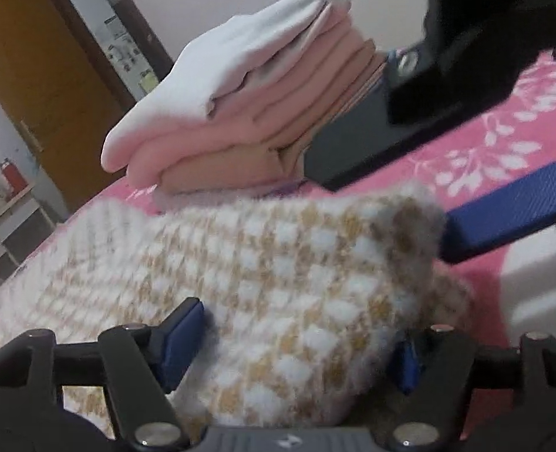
Based on this photo, what's the distance between the surface at (x=100, y=186) and the surface at (x=342, y=59)?
It's about 210.9 centimeters.

Let me know how far beyond the surface at (x=326, y=181) the surface at (x=100, y=186) sits along the viewing direction.
The surface at (x=100, y=186) is 216.3 centimeters farther back.

how far away is the surface at (x=74, y=181) from the camera in this shot
Around 213.3 centimeters.

Distance from camera to the surface at (x=485, y=281): does it exceed 8.5 centimeters?
Yes

I'd like the distance from the camera to the surface at (x=342, y=59).
Roughly 43.7 centimeters.

What's nearer the camera in this picture, the surface at (x=61, y=104) or the surface at (x=244, y=173)?
The surface at (x=244, y=173) is closer to the camera.

need distance the surface at (x=326, y=181) to the surface at (x=244, y=173)
30.6 centimeters

How long would a straight line from the surface at (x=74, y=181) to the surface at (x=485, y=281) be?
They're about 229.6 centimeters apart.

